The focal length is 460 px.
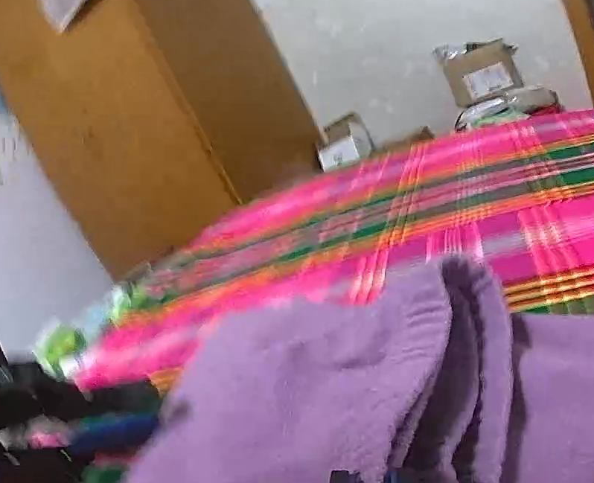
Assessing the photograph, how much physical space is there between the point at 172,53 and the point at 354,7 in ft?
2.031

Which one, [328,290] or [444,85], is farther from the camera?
[444,85]

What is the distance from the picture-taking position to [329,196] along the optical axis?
623 mm

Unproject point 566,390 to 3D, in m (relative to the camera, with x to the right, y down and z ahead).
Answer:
(0.098, 0.051, 0.140)

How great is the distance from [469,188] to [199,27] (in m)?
1.174

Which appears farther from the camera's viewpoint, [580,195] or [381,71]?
[381,71]

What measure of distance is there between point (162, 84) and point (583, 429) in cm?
128.3

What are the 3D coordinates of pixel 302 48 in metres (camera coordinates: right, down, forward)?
(-0.005, -0.718, 1.581)

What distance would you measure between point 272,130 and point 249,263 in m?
1.046

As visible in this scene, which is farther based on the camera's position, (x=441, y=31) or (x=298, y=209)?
(x=441, y=31)

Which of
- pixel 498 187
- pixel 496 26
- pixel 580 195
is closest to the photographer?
pixel 580 195

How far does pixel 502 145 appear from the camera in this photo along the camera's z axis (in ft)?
1.696

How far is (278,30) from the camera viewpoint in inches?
62.44

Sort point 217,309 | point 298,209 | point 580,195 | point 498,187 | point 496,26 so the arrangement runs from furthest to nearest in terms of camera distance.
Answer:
point 496,26 → point 298,209 → point 217,309 → point 498,187 → point 580,195

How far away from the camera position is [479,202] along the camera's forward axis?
1.304 feet

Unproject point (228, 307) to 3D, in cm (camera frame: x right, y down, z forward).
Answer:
(-6.9, 6.4, 45.1)

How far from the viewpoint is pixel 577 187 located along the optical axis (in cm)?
33.9

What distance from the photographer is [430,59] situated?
1.392 meters

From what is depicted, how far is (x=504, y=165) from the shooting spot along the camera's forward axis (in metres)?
0.456

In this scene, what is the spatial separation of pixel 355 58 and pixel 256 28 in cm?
36.8

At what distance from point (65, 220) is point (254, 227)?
1.383 meters

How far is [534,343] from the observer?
0.162 meters

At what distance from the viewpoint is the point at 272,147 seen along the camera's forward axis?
1489 mm
